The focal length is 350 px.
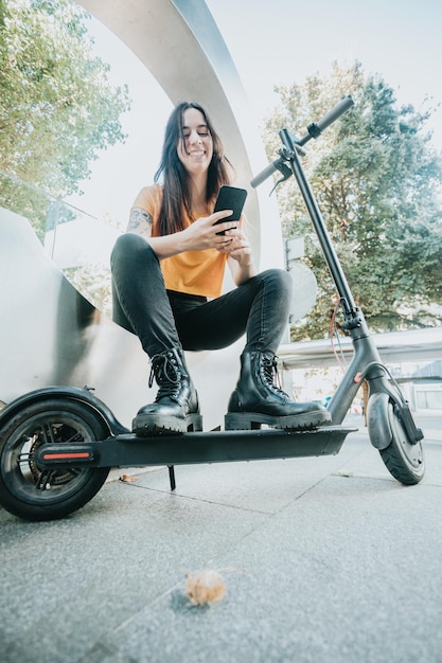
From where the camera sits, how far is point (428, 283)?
8.77 meters

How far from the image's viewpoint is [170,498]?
3.43 ft

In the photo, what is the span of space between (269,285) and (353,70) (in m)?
13.5

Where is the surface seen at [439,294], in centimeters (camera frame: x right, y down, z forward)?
(552, -92, 879)

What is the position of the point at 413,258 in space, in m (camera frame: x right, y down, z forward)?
(4.86, -1.83, 8.76)

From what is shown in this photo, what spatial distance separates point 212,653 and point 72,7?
10634mm

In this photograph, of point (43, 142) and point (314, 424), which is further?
point (43, 142)

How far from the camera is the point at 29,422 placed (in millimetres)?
845

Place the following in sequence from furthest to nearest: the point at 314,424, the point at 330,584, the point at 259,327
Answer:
the point at 259,327
the point at 314,424
the point at 330,584

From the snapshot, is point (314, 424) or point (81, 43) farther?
point (81, 43)

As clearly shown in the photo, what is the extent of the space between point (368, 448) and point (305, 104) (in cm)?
1294

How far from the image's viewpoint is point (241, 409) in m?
1.03

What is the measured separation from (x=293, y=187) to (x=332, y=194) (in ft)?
3.86

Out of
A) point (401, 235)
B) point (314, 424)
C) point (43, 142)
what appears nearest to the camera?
point (314, 424)

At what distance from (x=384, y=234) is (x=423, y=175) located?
2.19 m

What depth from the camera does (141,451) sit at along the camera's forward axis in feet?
2.76

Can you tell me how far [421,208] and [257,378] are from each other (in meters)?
10.4

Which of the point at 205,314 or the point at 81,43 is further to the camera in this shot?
the point at 81,43

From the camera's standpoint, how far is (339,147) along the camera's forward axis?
9.71 m

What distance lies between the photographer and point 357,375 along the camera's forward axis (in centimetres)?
124

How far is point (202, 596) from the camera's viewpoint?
0.48 meters

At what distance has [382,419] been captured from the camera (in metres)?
1.09

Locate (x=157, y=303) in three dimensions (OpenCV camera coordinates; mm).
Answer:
(-177, -78, 970)
